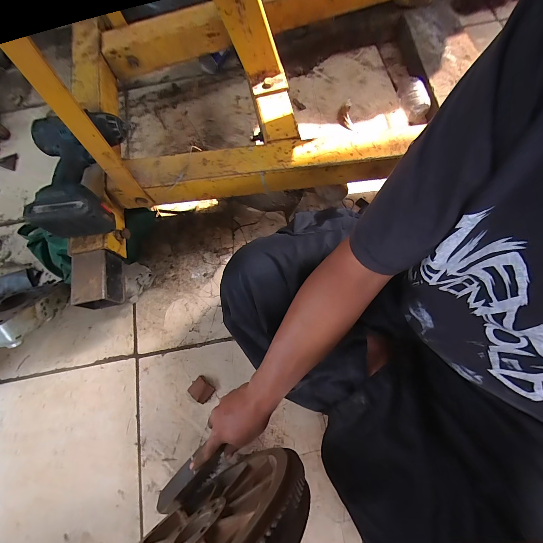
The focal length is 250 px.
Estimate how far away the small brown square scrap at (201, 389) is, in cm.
53.3
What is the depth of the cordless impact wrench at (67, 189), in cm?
45.7
